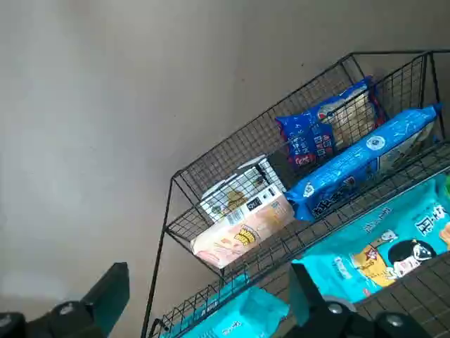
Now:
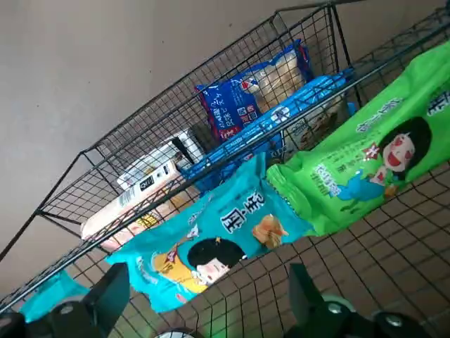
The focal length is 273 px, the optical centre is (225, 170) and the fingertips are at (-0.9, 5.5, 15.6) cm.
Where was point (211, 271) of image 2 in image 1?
[405, 267]
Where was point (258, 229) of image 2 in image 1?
[443, 233]
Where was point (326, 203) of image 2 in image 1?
out of view
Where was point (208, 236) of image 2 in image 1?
[405, 238]
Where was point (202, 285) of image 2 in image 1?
[391, 279]
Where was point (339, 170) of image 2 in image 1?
out of view
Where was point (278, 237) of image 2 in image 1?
out of view
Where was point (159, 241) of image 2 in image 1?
[341, 245]
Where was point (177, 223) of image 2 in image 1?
[353, 231]
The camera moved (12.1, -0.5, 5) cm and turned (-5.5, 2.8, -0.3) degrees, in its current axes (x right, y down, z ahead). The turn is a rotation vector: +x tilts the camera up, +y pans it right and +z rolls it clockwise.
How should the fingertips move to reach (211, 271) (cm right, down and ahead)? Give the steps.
Same point in image 1: (405, 267)
Lens distortion: small
Without the rotation = (405, 267) rotated by (5.5, -2.8, 0.3) degrees = (381, 237)
Disparity in x = 381 − 211 = 170 px
Pixels from centre = 381 − 225 = 156 px
Depth = (focal length × move right − pixels from centre × move ahead) / disparity = (273 × 12.1 − 156 × 5) / 170 = (3303.3 − 780) / 170 = 2523.3 / 170 = 14.8 cm
Right of the camera = (x − centre x) × depth / focal length = (211 − 225) × 14.8 / 273 = -0.8 cm
Down from the camera = (y − centre y) × depth / focal length = (271 − 170) × 14.8 / 273 = 5.5 cm
From the fingertips = (right, down, depth) − fingertips = (-0.8, 5.5, 14.8) − (-0.9, 5.5, 15.6) = (0.1, 0.0, -0.8) cm
Between the fingers? yes
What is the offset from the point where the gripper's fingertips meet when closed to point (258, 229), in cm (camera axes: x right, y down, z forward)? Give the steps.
Same point in image 1: (443, 233)
Lens distortion: small
Without the rotation = (443, 233) rotated by (5.5, -2.8, 0.3) degrees = (418, 205)
Disparity in x = 418 − 258 = 160 px
Pixels from centre = 418 − 225 = 193 px
Depth = (focal length × move right − pixels from centre × move ahead) / disparity = (273 × 12.1 − 193 × 5) / 160 = (3303.3 − 965) / 160 = 2338.3 / 160 = 14.6 cm
Right of the camera = (x − centre x) × depth / focal length = (258 − 225) × 14.6 / 273 = 1.8 cm
Down from the camera = (y − centre y) × depth / focal length = (229 − 170) × 14.6 / 273 = 3.2 cm
From the fingertips = (right, down, depth) − fingertips = (1.8, 3.2, 14.6) − (-0.9, 5.5, 15.6) = (2.7, -2.3, -1.0) cm
Between the fingers? no
